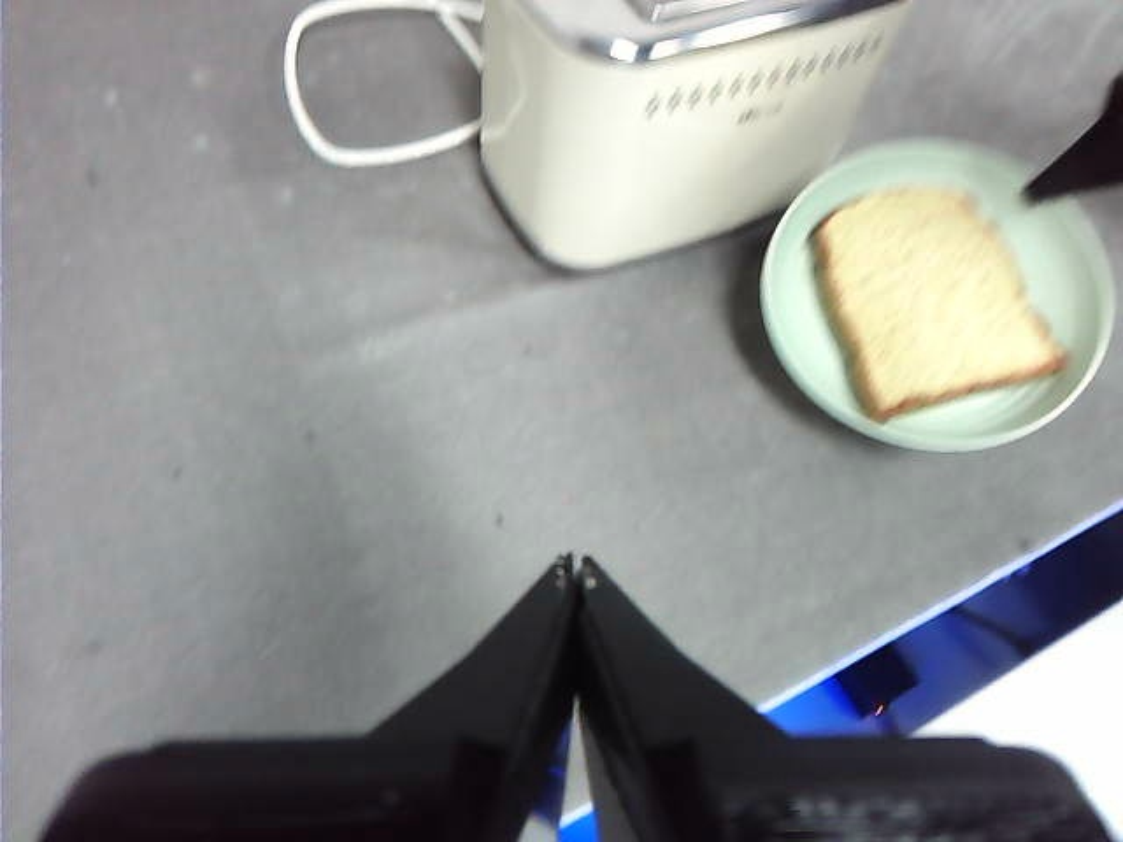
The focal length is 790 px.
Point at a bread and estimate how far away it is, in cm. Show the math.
Pixel: (934, 316)
Edge pixels: (835, 327), (1014, 265)
Size in pixels = sqrt((1014 - 835)^2 + (327 - 265)^2) = 189 px
Real size: about 13.2 cm
Depth = focal length * real size / size in pixels = 790 * 13.2 / 189 = 55.2 cm
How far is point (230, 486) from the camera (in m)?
0.45
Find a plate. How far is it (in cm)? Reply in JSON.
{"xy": [1055, 241], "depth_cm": 53.5}
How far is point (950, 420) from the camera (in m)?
0.51
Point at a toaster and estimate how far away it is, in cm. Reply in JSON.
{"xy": [650, 127], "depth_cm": 44.6}
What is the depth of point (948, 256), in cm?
53.6
